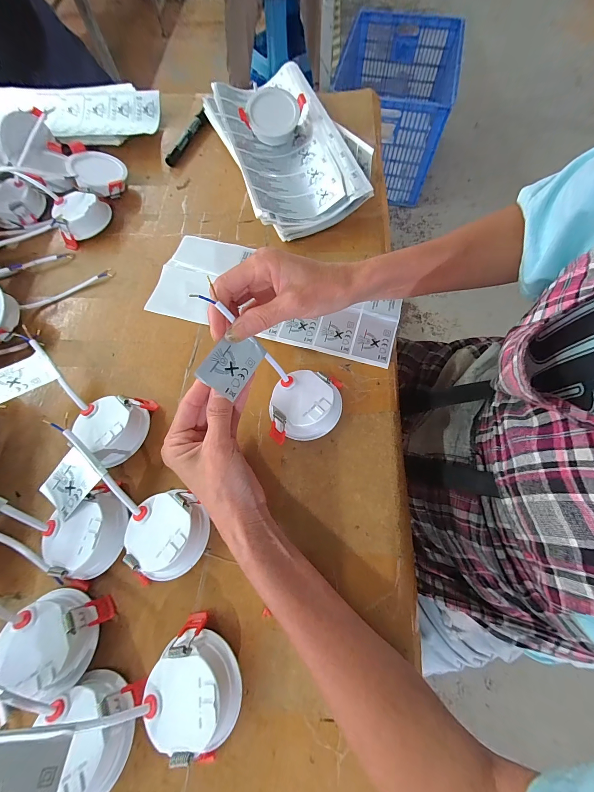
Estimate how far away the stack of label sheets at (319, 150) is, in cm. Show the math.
Endpoints: (221, 82), (299, 238)
Actual size: about 25.0 cm
Size in pixels = sqrt((299 - 221)^2 + (238 - 82)^2) = 174 px
Focal length: about 310 px
Distance from the camera = focal length * actual size / size in pixels = 310 * 25.0 / 174 = 44.5 cm
